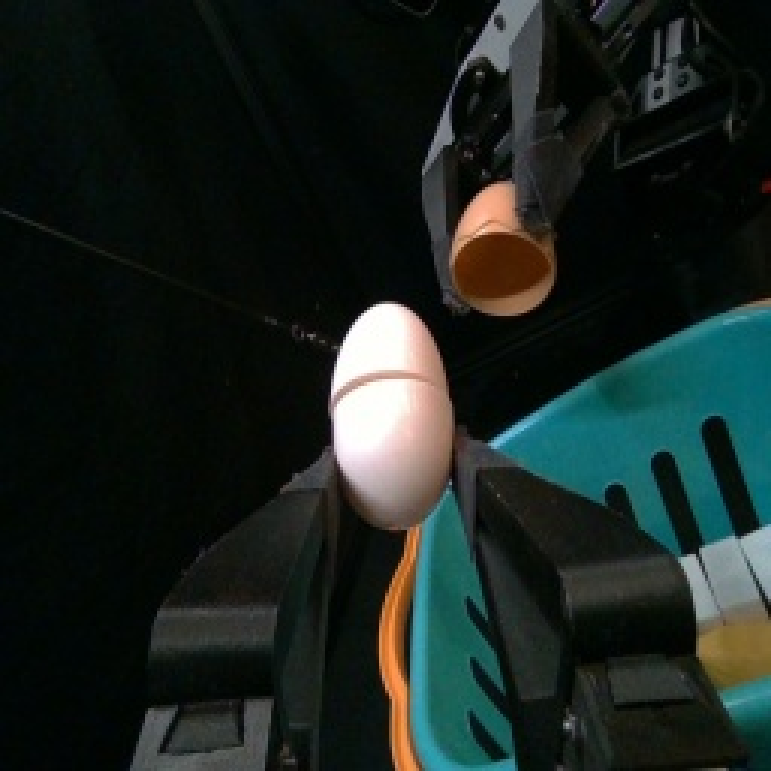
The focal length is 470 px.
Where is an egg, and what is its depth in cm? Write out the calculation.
Pixel: (495, 266)
Endpoints: (456, 285), (529, 232)
Apparent span = √((529 - 456)² + (285 - 232)²) = 90 px
True span ≈ 3.7 cm
Distance from the camera = focal length · true span / apparent span = 470 · 3.7 / 90 = 19.3 cm
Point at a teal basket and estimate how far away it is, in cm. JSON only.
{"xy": [603, 441], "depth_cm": 31.6}
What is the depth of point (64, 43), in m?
0.501
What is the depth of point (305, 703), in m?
0.101
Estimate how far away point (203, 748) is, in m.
0.066
